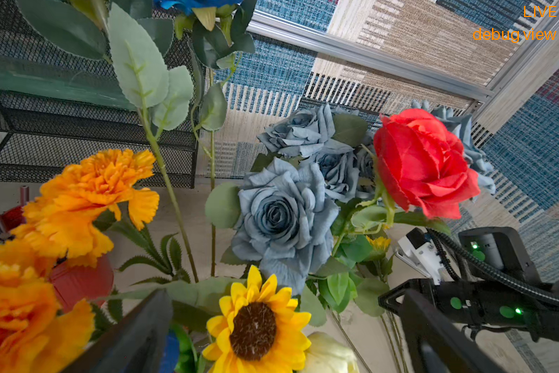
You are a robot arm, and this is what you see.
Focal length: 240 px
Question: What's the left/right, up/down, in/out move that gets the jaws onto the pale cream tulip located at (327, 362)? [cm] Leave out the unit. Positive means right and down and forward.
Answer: [2.3, 9.3, 2.5]

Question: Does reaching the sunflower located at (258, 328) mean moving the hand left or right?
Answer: left

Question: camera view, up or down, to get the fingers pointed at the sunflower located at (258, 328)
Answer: down

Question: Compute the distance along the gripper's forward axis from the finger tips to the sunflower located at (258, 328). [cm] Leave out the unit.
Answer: 3.5

